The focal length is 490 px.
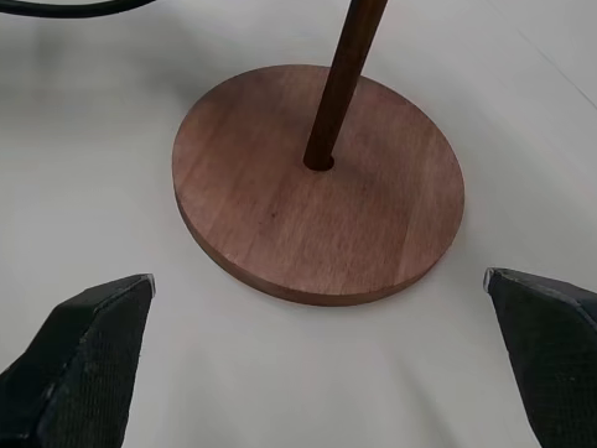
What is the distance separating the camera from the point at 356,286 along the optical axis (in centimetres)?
20.5

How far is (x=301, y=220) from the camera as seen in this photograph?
0.22m

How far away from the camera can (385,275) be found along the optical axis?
0.690ft

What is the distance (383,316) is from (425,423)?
4.6 cm

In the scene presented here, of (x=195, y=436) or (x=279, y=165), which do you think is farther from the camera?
(x=279, y=165)

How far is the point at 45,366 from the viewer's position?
0.06 m

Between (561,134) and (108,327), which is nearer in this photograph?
(108,327)

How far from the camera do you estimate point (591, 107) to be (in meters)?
0.32

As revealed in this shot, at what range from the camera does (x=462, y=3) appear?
361mm

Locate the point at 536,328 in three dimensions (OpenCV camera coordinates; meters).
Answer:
(0.041, 0.018, 0.085)

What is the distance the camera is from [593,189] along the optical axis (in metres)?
0.28

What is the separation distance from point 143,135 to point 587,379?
0.22 meters

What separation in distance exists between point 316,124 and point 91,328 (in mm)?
167

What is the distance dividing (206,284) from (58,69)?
151 millimetres

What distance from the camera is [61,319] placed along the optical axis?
71mm

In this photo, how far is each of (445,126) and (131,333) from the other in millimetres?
238

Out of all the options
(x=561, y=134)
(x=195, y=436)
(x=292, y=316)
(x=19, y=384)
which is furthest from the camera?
(x=561, y=134)

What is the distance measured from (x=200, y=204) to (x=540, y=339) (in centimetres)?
15.7

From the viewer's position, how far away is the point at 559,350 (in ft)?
0.26

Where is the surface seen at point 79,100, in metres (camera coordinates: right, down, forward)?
(-0.113, -0.064, 0.250)

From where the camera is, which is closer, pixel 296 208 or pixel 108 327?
pixel 108 327

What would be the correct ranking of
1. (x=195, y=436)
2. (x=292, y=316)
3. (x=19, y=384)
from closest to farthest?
(x=19, y=384), (x=195, y=436), (x=292, y=316)

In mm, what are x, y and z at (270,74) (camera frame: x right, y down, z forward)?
(-15, -80, 268)
